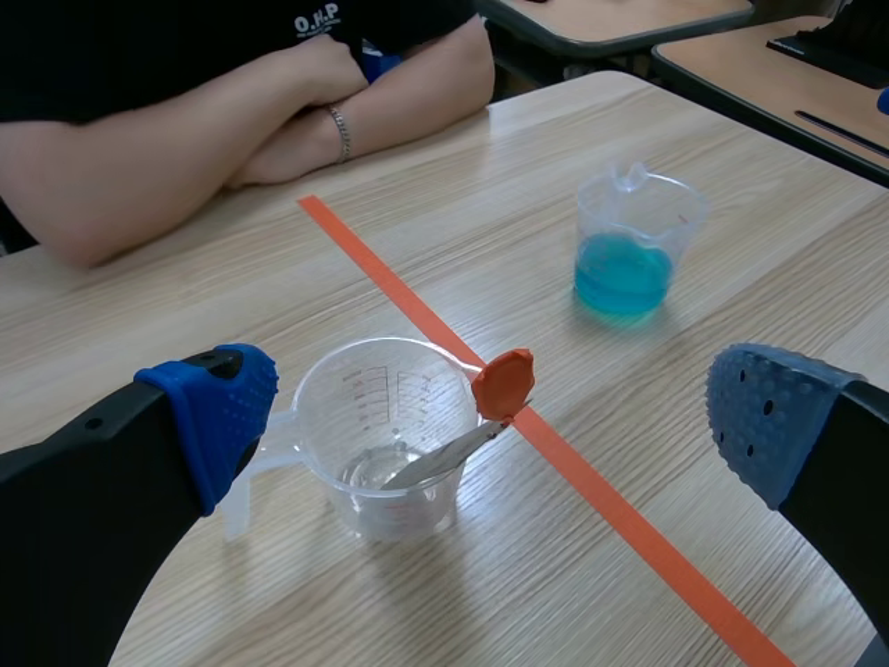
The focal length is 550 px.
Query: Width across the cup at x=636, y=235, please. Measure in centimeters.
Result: Roughly 8.4 cm.
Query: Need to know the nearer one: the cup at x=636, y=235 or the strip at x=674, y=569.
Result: The strip.
